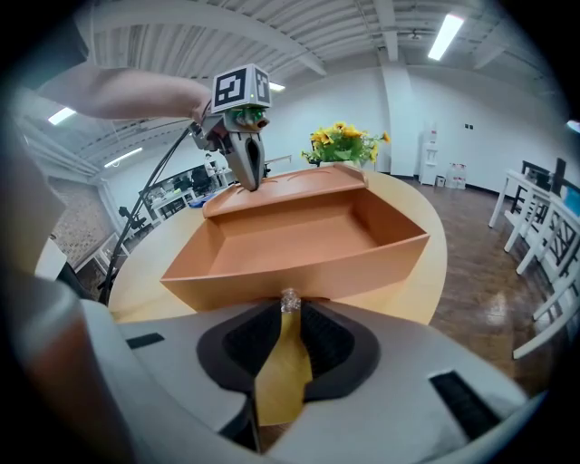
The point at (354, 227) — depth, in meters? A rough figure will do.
about 0.19 meters
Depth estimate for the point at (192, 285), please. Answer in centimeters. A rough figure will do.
about 11 centimeters
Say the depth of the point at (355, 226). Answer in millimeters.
about 195 millimeters
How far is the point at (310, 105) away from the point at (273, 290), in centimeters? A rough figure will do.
about 440 centimeters
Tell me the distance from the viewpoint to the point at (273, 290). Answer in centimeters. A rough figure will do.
about 11 centimeters
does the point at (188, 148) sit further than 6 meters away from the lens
nope
